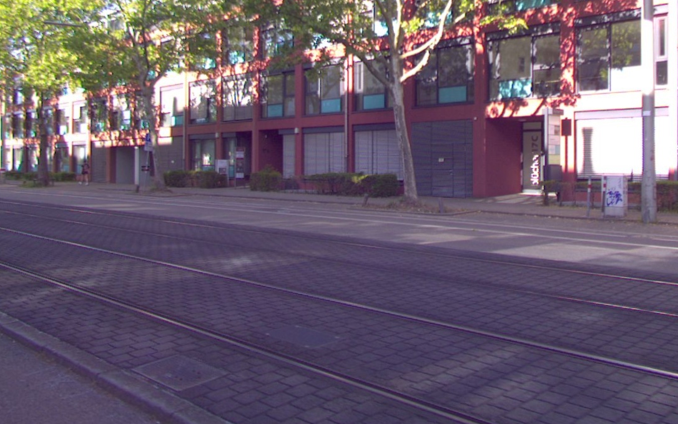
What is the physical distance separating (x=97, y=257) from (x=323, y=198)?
1776cm

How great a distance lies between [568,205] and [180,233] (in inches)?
487

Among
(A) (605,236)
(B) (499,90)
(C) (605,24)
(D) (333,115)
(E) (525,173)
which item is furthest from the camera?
(D) (333,115)

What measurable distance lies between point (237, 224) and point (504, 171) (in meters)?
12.4

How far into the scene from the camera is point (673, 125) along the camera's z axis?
17987 mm

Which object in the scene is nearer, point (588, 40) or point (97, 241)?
point (97, 241)

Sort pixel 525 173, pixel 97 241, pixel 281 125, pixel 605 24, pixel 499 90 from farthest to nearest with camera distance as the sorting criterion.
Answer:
pixel 281 125
pixel 525 173
pixel 499 90
pixel 605 24
pixel 97 241

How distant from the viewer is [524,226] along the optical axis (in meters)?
15.5

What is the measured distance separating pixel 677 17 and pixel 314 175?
18.1m

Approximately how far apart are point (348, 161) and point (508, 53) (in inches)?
352

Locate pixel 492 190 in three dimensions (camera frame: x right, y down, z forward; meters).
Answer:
(6.02, -0.80, 23.82)

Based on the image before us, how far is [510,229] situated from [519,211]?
4.18 m

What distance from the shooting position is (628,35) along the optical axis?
2210 centimetres

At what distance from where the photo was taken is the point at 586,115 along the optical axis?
797 inches

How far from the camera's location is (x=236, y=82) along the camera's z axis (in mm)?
35914

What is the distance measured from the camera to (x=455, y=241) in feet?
39.7

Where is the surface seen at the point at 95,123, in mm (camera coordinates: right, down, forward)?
(-18812, -6840, 50840)

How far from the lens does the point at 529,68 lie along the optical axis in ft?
83.3

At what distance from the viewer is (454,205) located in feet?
70.5

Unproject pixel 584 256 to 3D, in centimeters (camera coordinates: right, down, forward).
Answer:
(389, 70, 960)

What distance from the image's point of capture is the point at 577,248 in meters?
10.8

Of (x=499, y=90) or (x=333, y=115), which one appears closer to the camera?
(x=499, y=90)

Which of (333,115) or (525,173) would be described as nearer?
(525,173)
